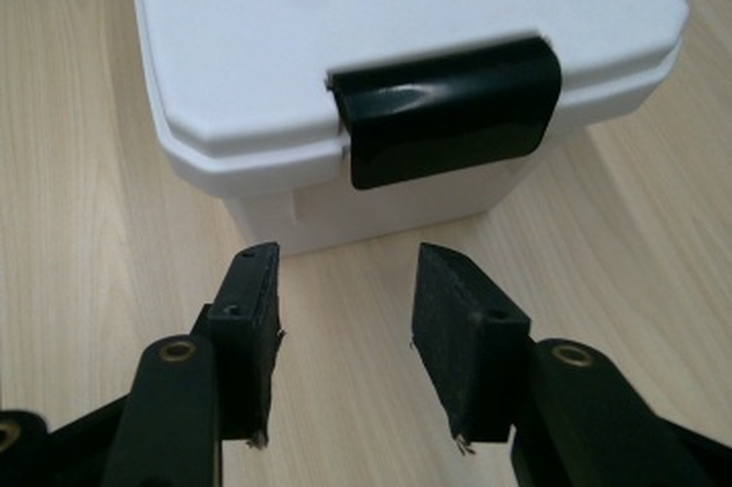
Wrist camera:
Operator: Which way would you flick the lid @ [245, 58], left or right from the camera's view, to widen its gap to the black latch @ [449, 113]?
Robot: left
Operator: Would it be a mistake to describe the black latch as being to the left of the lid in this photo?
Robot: yes
